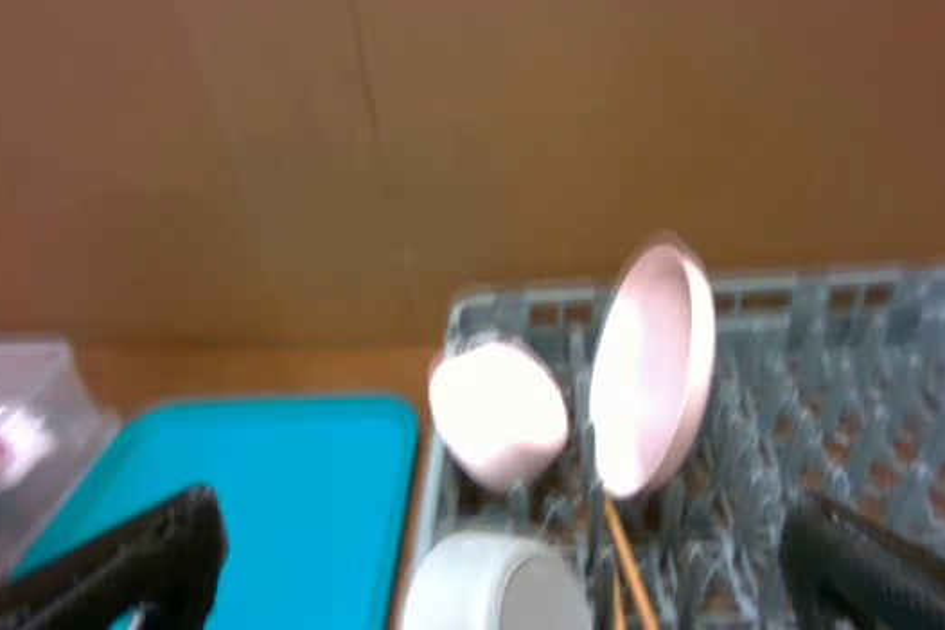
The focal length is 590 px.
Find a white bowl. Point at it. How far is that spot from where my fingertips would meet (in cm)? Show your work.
Where the fingertips would meet: pixel (498, 518), depth ≈ 9.5 cm
White bowl: pixel (658, 331), depth ≈ 46.2 cm
Forward = object depth - fingertip depth = 46.2 - 9.5 = 36.7 cm
Right of the fingertips ≈ 12.6 cm
Down from the fingertips ≈ -1.3 cm
Total distance = √(forward² + right² + down²) = √(36.7² + 12.6² + (-1.3)²) = 38.8 cm
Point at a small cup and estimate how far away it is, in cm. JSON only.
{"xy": [494, 582], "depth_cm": 29.4}
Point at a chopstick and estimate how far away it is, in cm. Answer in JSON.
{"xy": [642, 600], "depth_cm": 36.8}
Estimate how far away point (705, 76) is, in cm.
48.0
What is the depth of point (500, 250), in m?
0.598
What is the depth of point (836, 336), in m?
0.559
